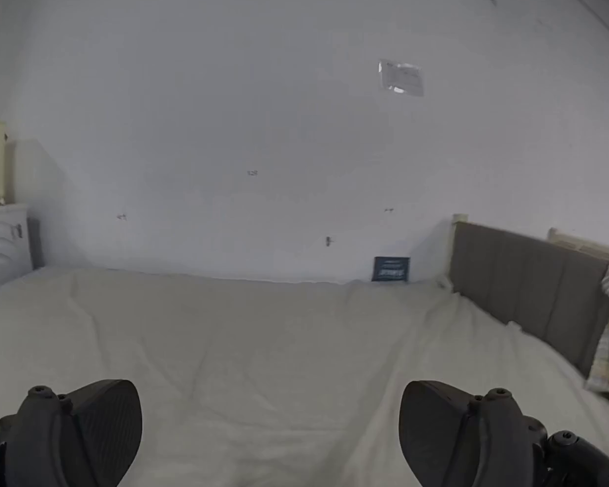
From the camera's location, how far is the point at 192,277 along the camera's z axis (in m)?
1.115

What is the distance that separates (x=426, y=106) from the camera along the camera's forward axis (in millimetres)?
1170

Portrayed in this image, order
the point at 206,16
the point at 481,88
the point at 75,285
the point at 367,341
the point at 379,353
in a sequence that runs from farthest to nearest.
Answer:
the point at 481,88, the point at 206,16, the point at 75,285, the point at 367,341, the point at 379,353

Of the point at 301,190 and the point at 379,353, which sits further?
the point at 301,190

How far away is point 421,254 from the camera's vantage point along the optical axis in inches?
50.36

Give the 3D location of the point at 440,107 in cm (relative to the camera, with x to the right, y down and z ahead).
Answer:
(67.6, -65.5, 117.3)

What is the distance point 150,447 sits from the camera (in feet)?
0.992

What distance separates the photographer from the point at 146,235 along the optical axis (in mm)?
1182

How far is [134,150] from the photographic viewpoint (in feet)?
3.652

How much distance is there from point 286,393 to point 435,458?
478 millimetres

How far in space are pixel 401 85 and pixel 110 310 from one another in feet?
4.898

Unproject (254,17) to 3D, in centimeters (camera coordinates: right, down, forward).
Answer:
(-20.2, -108.3, 104.2)

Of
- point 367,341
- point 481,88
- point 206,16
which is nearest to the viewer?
point 367,341

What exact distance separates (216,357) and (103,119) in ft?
4.254

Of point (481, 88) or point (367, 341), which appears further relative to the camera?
point (481, 88)

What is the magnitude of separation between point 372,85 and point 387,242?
0.724 meters

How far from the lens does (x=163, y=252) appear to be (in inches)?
47.20

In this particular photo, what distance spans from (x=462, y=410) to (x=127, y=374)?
60.4 centimetres

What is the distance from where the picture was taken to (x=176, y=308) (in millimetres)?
803

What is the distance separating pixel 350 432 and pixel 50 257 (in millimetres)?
1731

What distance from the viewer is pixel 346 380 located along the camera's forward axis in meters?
0.535

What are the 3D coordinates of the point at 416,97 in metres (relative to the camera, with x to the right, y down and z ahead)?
(0.549, -0.691, 1.160)

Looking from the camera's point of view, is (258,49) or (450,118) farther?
(450,118)
